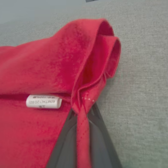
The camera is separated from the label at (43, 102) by 0.096 m.
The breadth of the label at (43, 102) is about 0.011 m.
